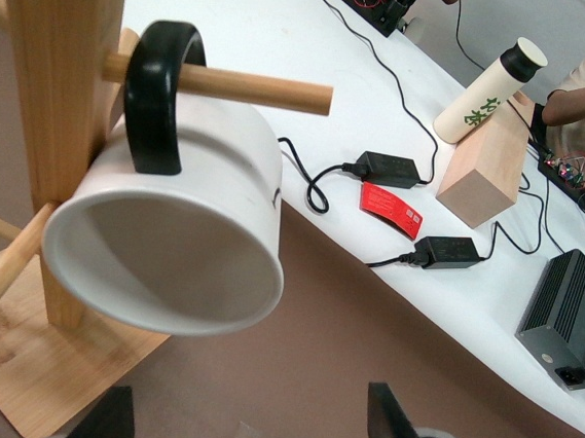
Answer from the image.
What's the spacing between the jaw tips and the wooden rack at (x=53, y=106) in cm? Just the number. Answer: 13.2
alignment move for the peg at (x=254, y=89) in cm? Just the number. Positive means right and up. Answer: [0.2, 11.6]
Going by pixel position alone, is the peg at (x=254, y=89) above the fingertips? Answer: yes
